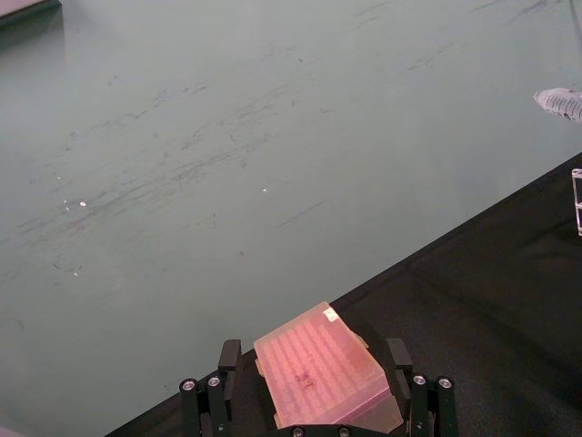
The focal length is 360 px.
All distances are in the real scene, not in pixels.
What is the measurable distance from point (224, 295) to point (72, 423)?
371mm

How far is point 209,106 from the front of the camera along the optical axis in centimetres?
65.7

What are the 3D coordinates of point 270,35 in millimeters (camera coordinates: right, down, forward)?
(-42, -331, 665)

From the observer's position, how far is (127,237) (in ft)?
2.140

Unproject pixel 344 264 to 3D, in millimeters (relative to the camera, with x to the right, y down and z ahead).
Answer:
(119, 117, 834)

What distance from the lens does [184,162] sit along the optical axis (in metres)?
0.663

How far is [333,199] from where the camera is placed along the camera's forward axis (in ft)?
2.582

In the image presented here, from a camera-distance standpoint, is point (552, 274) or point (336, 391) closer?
point (336, 391)

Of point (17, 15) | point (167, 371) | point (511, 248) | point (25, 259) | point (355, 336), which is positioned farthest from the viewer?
point (167, 371)

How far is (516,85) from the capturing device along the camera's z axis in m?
0.880

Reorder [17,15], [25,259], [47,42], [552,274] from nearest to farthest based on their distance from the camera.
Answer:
[552,274]
[17,15]
[47,42]
[25,259]

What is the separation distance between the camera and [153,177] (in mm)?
649

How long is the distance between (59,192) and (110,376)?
14.36 inches

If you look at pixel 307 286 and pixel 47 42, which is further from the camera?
pixel 307 286

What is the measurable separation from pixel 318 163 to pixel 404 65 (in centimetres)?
28.3

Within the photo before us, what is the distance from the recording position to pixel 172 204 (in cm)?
67.0

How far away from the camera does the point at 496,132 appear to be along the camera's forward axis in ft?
2.954

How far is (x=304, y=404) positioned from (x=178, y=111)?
55.5cm

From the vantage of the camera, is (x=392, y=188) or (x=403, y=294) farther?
(x=392, y=188)

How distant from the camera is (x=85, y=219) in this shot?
0.622 metres

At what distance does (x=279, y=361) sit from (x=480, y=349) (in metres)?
0.158

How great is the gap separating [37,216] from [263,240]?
40.1 centimetres

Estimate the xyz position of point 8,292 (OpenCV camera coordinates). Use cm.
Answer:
(-48.1, 13.3, 60.0)
